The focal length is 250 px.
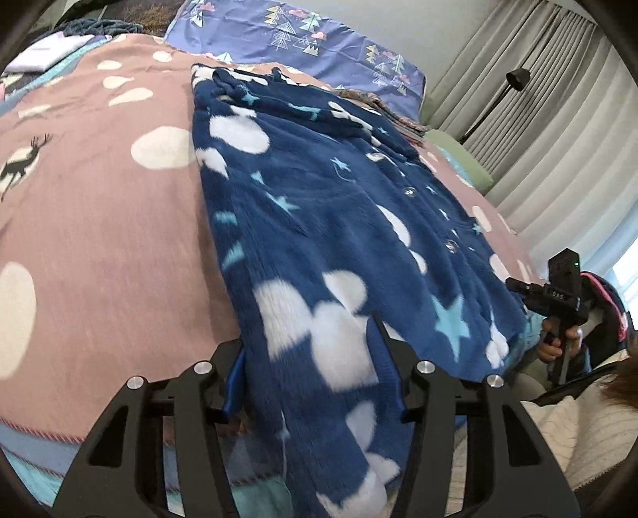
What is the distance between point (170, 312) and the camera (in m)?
0.100

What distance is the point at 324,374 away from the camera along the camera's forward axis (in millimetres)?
93

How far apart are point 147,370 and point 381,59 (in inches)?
62.14

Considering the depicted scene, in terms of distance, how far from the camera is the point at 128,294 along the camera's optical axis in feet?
0.306

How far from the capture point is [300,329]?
0.326ft

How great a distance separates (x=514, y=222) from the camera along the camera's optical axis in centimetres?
106.0

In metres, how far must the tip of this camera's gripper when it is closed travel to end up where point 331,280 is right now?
0.024

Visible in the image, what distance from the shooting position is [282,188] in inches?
6.89

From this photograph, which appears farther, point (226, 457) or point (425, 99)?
point (425, 99)

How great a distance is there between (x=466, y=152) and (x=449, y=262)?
4.444ft

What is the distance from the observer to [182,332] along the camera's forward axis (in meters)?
0.097

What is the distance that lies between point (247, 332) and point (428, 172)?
424 millimetres

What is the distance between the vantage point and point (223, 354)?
3.38 inches

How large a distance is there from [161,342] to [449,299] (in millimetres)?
201

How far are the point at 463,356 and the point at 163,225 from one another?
22.6 centimetres

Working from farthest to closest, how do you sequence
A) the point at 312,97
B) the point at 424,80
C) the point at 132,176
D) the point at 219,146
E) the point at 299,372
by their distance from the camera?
1. the point at 424,80
2. the point at 312,97
3. the point at 219,146
4. the point at 132,176
5. the point at 299,372

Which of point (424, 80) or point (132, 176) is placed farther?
point (424, 80)

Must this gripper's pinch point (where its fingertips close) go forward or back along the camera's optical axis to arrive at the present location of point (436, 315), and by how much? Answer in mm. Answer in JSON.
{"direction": "forward", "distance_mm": 32}

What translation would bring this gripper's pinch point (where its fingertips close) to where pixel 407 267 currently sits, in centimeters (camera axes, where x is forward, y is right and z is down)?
(3.8, 6.5, -2.8)

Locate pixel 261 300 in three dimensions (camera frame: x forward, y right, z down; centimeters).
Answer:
(10.0, -2.3, 1.8)

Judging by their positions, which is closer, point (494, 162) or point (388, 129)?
point (388, 129)

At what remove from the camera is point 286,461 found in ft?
0.231

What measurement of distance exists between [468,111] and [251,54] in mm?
1373

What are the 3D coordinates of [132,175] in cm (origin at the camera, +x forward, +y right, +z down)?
(13.4, -13.3, -6.0)

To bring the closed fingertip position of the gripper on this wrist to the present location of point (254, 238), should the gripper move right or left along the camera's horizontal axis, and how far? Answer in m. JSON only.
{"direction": "left", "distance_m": 0.030}

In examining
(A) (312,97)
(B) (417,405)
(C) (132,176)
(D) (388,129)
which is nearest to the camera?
(B) (417,405)

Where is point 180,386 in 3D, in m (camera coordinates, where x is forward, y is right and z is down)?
(0.063, -0.044, 0.041)
